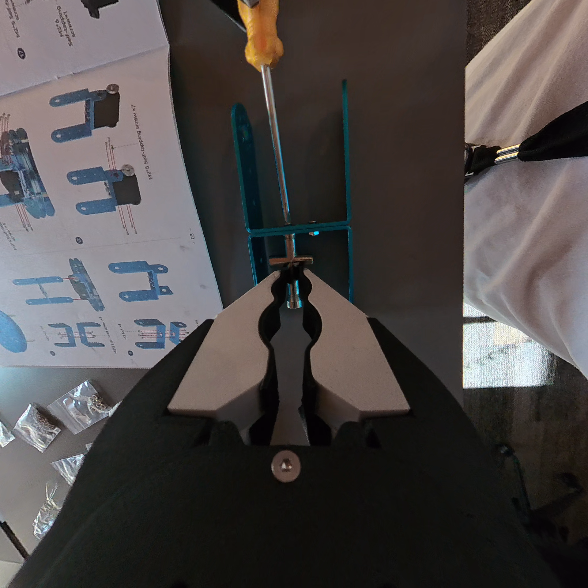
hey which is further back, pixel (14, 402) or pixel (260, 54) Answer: pixel (14, 402)
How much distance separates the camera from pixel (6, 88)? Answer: 15.9 cm
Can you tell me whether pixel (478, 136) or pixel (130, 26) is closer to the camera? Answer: pixel (130, 26)
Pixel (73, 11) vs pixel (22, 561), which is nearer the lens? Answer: pixel (73, 11)
